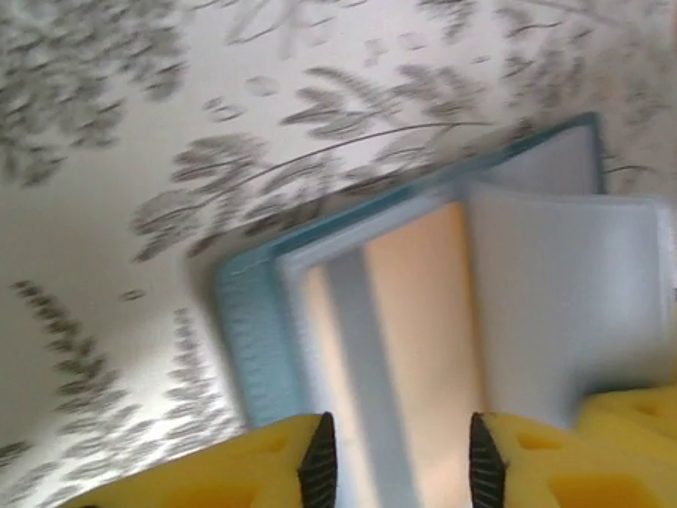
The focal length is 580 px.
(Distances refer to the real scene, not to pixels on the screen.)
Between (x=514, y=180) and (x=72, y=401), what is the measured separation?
4.84 inches

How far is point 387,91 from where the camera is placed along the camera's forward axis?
14.5 cm

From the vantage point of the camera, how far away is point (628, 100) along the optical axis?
0.754 ft

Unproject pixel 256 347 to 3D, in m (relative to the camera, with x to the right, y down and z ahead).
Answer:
(-0.017, 0.019, 0.123)

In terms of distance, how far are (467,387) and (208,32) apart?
111 mm

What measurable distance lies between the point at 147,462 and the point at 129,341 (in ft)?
0.080

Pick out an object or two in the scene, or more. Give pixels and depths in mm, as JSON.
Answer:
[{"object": "tan strip", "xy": [419, 342], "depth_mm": 146}]

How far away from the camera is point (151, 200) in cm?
11.1

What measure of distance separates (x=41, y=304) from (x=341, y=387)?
0.205 feet

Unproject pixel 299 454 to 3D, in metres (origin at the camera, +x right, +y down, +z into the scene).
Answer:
(-0.005, 0.026, 0.076)

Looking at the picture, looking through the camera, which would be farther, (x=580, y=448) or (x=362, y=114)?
(x=362, y=114)

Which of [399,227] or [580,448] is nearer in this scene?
[580,448]

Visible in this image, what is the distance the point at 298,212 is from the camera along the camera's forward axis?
0.132 meters

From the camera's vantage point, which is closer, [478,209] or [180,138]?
[180,138]

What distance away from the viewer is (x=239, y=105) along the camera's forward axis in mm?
120

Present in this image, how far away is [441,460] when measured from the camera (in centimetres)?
15.7

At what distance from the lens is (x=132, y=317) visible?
0.111 metres

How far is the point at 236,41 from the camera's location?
0.386 feet
